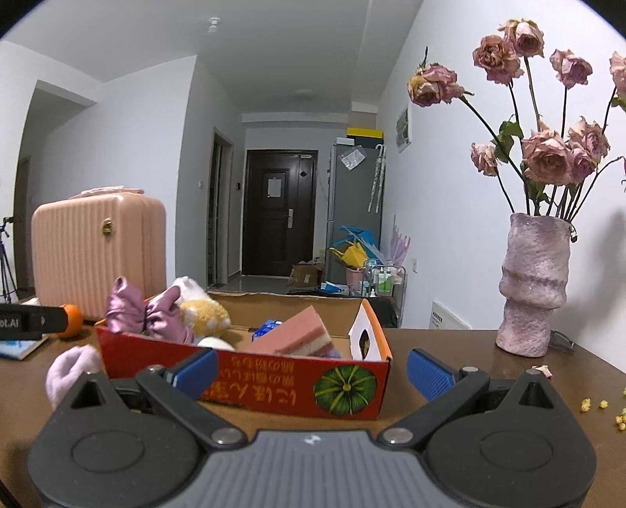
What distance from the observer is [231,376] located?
0.863ft

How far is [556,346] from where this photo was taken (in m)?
0.421

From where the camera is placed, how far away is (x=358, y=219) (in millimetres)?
2938

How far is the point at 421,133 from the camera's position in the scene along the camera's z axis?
162.1cm

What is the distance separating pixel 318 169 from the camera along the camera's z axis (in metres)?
4.524

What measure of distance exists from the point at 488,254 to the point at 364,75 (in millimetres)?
2665

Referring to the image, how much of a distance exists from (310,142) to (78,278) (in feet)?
15.163

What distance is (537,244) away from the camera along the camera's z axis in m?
0.363

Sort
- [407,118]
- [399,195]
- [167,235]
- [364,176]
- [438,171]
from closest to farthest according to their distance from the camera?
[438,171] → [407,118] → [399,195] → [167,235] → [364,176]

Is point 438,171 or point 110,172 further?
point 110,172

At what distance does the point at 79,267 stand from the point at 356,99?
3752 millimetres

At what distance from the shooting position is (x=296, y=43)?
209.8 cm

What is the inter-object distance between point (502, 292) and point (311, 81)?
3.581 metres

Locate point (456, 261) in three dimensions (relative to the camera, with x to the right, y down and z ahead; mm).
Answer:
(633, -91, 1188)

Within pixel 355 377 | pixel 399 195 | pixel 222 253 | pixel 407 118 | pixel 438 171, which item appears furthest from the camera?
pixel 222 253

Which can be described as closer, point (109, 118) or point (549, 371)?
point (549, 371)

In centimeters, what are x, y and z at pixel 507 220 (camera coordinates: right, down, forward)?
(63.2, -20.0, 78.7)

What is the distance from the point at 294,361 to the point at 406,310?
5.791ft

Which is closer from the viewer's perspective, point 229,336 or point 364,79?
point 229,336

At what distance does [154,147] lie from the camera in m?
2.359

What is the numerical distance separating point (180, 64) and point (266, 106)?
181.6cm

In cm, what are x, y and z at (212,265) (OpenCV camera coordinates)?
(-134.9, -21.5, 371.7)

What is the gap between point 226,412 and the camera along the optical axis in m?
0.266
